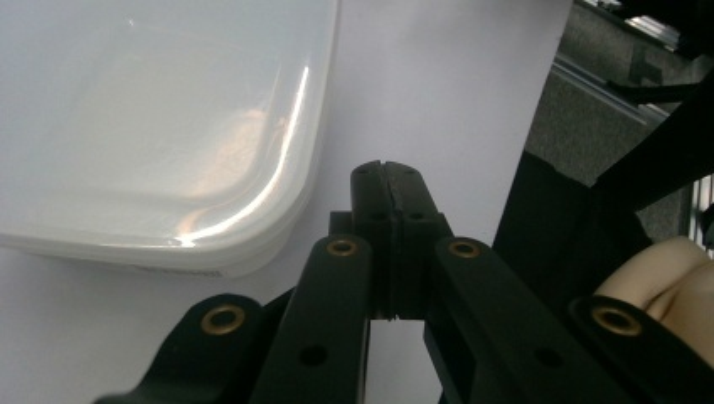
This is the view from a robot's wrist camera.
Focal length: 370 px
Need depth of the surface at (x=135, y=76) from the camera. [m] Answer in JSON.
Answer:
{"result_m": 0.167}
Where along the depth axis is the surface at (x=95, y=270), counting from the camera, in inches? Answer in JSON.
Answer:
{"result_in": 5.3}
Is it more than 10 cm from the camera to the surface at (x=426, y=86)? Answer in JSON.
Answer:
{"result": true}
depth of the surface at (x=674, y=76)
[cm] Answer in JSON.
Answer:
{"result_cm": 127.0}
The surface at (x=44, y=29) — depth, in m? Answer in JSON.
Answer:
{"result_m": 0.163}
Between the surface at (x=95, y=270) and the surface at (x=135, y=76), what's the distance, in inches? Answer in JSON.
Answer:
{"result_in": 3.5}
